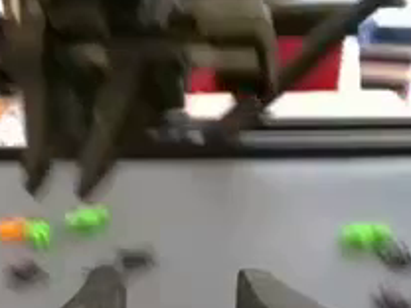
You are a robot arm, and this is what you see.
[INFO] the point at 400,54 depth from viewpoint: 335.2 centimetres
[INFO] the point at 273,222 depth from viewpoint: 52.5 centimetres
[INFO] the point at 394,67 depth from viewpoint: 337.4 centimetres
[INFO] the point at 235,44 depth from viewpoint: 30.9 centimetres
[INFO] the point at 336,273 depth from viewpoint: 46.5 centimetres
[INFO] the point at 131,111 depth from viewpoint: 31.2 centimetres
